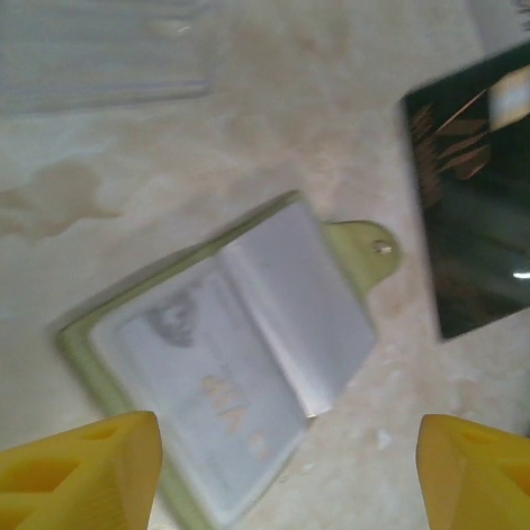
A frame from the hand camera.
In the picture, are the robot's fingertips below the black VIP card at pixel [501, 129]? yes
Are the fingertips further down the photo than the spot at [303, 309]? yes
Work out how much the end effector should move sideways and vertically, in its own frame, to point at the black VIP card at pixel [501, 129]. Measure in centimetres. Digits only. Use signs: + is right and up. (4.8, 5.7)
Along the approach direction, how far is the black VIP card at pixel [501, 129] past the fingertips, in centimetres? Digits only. 3.6
